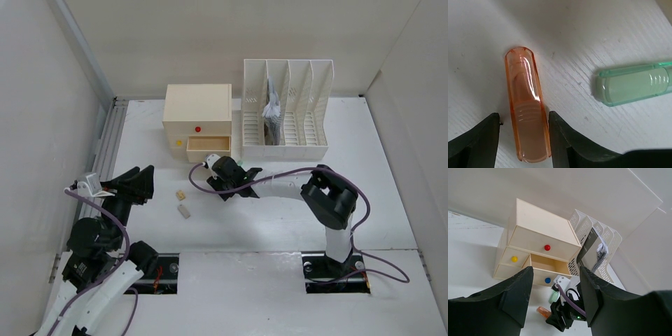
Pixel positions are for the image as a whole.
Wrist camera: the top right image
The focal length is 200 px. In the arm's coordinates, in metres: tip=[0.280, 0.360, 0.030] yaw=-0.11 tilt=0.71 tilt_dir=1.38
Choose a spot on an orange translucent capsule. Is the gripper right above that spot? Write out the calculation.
Orange translucent capsule: at (527, 111)
Spot straight below the gripper: (524, 115)
Offset right in the image ≈ 0.003 m
Offset up in the image ≈ 0.004 m
Image right, in the arm's axes = (cos(yaw), sin(yaw)) = (cos(-0.11), sin(-0.11)) = (0.994, -0.110)
Image up, in the arm's axes = (-sin(yaw), cos(yaw)) = (0.110, 0.994)
Move = offset right × image right + offset up × image up = 0.003 × (0.994, -0.110) + 0.004 × (0.110, 0.994) = (0.003, 0.004) m
New position = tip + move = (0.280, 0.360) + (0.003, 0.004) = (0.283, 0.364) m
Length of the move = √(0.003² + 0.004²) = 0.005 m
Lined up (within 0.02 m)? 0.005 < 0.02, so yes
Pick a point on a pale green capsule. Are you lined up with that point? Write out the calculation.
Pale green capsule: at (641, 82)
Spot straight below the gripper: (524, 115)
Offset right in the image ≈ 0.084 m
Offset up in the image ≈ 0.024 m
Image right, in the arm's axes = (cos(yaw), sin(yaw)) = (cos(-0.11), sin(-0.11)) = (0.994, -0.110)
Image up, in the arm's axes = (-sin(yaw), cos(yaw)) = (0.110, 0.994)
Move = offset right × image right + offset up × image up = 0.084 × (0.994, -0.110) + 0.024 × (0.110, 0.994) = (0.086, 0.015) m
New position = tip + move = (0.280, 0.360) + (0.086, 0.015) = (0.366, 0.375) m
Length of the move = √(0.086² + 0.015²) = 0.087 m
Lined up (within 0.02 m)? 0.087 ≥ 0.02, so no
